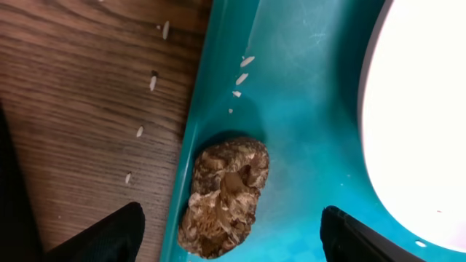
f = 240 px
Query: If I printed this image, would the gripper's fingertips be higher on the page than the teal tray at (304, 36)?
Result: nope
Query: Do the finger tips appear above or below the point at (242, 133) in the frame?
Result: below
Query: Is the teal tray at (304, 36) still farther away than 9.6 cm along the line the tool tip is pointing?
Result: nope
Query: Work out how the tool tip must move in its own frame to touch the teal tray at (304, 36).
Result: 3.1 cm right, 6.4 cm up and 3.8 cm forward
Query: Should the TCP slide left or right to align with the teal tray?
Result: right
